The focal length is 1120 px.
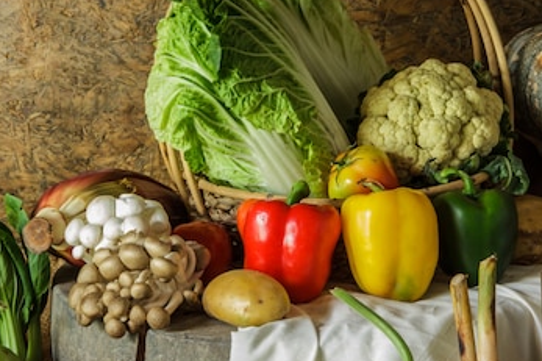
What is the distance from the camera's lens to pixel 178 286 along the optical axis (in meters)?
2.81

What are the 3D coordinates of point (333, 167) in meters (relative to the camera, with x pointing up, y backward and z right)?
(0.03, -3.12, 0.17)

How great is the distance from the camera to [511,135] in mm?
3350

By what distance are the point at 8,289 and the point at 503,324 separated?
1.32 meters

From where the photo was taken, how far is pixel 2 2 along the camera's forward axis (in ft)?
12.5

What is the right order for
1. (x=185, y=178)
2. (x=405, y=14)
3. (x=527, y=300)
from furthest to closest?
(x=405, y=14) → (x=185, y=178) → (x=527, y=300)

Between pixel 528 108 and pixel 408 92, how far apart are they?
0.53 m

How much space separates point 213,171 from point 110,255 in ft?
1.83

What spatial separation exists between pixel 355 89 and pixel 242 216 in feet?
2.39

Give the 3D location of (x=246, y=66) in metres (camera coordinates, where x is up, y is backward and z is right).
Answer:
(0.31, -3.07, -0.07)

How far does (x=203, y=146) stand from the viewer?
126 inches

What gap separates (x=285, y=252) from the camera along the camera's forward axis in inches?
113

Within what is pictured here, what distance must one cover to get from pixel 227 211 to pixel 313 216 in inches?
16.3

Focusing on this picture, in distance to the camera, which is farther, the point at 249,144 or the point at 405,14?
the point at 405,14

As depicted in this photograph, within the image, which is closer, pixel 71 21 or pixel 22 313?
pixel 22 313

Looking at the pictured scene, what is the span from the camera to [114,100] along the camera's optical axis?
13.0 ft

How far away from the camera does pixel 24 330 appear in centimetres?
310

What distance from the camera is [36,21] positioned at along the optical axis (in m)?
3.86

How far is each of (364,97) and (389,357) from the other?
973mm

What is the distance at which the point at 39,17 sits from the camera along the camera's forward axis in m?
3.86

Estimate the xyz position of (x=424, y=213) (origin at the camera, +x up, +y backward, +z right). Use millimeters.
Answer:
(-84, -2880, 394)

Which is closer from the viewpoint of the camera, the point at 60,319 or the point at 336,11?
the point at 60,319

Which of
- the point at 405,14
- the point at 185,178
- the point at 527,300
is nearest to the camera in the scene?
the point at 527,300
